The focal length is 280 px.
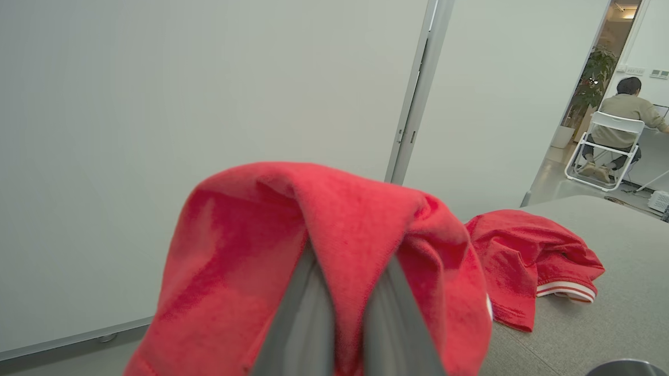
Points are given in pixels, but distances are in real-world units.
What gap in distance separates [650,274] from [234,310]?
30.62 inches

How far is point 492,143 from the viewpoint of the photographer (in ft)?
3.360

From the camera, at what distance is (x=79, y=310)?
1.654 ft

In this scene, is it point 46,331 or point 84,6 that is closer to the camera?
point 84,6

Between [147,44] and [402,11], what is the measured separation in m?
0.505

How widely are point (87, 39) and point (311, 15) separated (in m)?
0.344

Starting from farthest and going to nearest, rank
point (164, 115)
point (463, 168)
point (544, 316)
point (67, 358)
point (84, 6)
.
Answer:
point (463, 168) > point (67, 358) > point (164, 115) > point (544, 316) > point (84, 6)

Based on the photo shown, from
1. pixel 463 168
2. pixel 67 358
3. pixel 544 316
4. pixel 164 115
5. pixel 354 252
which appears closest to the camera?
pixel 354 252

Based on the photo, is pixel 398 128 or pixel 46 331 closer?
pixel 46 331

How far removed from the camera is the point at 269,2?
453 mm

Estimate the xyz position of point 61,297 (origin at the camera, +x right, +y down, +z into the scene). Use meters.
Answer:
(-0.478, 0.192, 0.478)

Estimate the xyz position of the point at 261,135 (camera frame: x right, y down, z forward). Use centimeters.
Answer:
(-14.1, -10.4, 55.1)

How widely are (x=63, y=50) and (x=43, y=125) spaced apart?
108 mm

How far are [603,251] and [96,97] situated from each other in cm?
96.6

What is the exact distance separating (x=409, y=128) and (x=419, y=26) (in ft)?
0.833

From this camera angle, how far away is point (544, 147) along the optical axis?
1285mm

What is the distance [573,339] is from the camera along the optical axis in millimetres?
360

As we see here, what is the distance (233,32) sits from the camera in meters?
0.446

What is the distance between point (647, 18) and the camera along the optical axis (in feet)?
8.828

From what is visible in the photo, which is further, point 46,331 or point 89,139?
point 46,331

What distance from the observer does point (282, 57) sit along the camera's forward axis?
0.505 meters

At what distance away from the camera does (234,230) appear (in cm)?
10.5

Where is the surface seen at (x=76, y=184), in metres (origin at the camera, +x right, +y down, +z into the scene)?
(-0.397, -0.005, 0.424)
